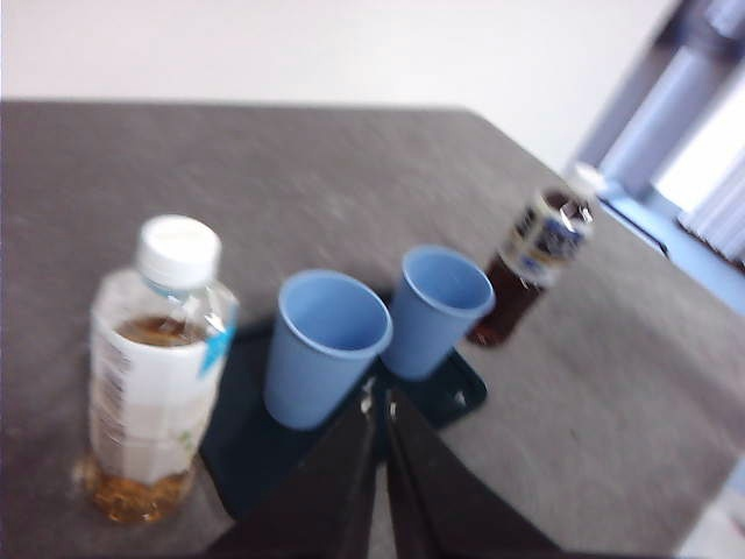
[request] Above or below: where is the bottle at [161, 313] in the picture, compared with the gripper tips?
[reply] Above
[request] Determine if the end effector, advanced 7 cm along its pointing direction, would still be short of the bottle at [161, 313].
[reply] Yes
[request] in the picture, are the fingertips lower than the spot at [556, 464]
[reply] No
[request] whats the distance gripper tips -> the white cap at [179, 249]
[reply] ~14.3 cm
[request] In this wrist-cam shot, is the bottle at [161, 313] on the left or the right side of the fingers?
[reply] Left
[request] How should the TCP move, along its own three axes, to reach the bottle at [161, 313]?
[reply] Left 10.0 cm; down 2.7 cm; forward 11.4 cm
